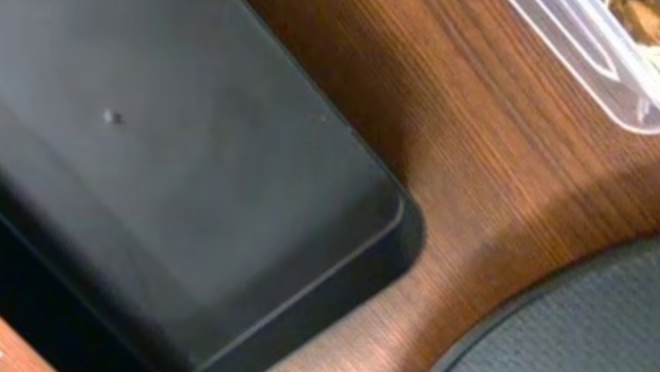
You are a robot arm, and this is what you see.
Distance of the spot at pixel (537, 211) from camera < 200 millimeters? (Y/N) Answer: N
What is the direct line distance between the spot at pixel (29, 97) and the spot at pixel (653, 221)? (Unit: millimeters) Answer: Approximately 301 millimeters.
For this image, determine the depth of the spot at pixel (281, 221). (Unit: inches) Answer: Approximately 12.5 inches.
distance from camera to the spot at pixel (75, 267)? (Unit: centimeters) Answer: Its depth is about 33.8 centimeters.
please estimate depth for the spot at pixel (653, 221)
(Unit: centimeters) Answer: The spot at pixel (653, 221) sits about 29.8 centimeters away.
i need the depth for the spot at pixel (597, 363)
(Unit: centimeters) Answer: The spot at pixel (597, 363) sits about 31.6 centimeters away.
